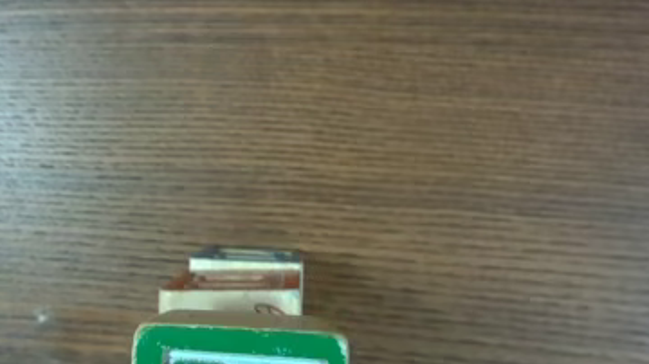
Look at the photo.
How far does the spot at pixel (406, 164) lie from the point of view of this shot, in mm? 185 mm
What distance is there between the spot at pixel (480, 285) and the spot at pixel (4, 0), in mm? 177 mm
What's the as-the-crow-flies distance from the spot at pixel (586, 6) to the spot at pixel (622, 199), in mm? 59 mm
